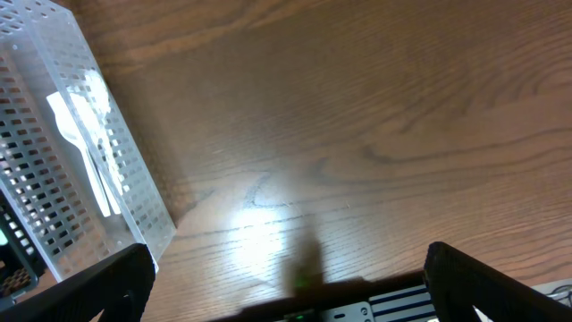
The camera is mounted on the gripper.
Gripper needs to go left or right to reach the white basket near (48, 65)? Left.
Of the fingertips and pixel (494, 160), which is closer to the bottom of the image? The fingertips.
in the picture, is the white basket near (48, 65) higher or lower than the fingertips Higher.
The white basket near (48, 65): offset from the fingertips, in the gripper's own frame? 23.2 centimetres left; 3.8 centimetres up; 22.1 centimetres forward.
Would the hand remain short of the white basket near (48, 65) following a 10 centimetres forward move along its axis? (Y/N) Y.
